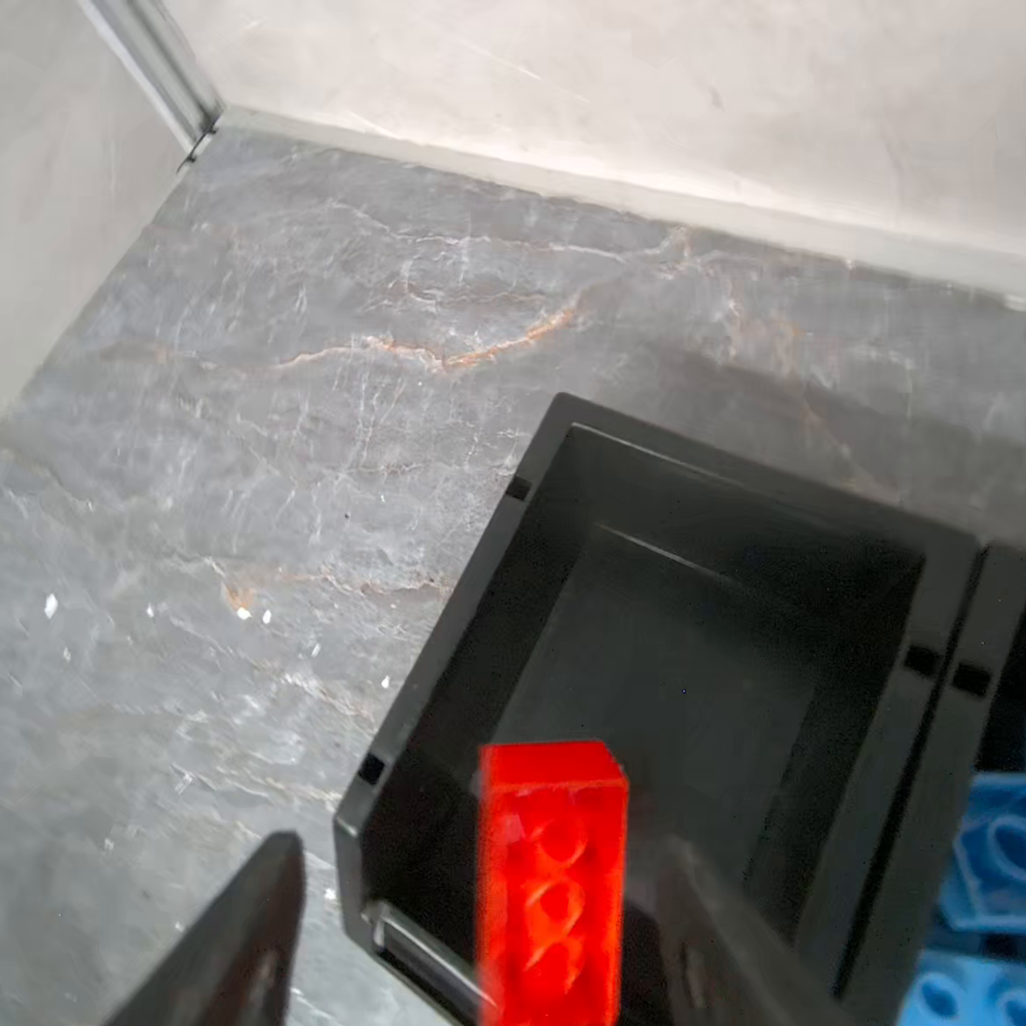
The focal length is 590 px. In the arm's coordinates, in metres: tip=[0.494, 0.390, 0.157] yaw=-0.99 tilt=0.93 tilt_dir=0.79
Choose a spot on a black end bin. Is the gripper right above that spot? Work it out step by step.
Black end bin: pixel (753, 488)
Going straight down, the gripper lands at: (576, 833)
Offset right in the image ≈ 0.066 m
Offset up in the image ≈ 0.084 m
Image right, in the arm's axes = (cos(yaw), sin(yaw)) = (cos(-0.99), sin(-0.99)) = (0.549, -0.836)
Image up, in the arm's axes = (-sin(yaw), cos(yaw)) = (0.836, 0.549)
Move = offset right · image right + offset up · image up = 0.066 · (0.549, -0.836) + 0.084 · (0.836, 0.549) = (0.106, -0.009) m
Target = tip + move = (0.494, 0.390) + (0.106, -0.009) = (0.600, 0.381) m
Distance to move = √(0.106² + (-0.009)²) = 0.106 m
Lined up (within 0.02 m)? 0.106 ≥ 0.02, so no
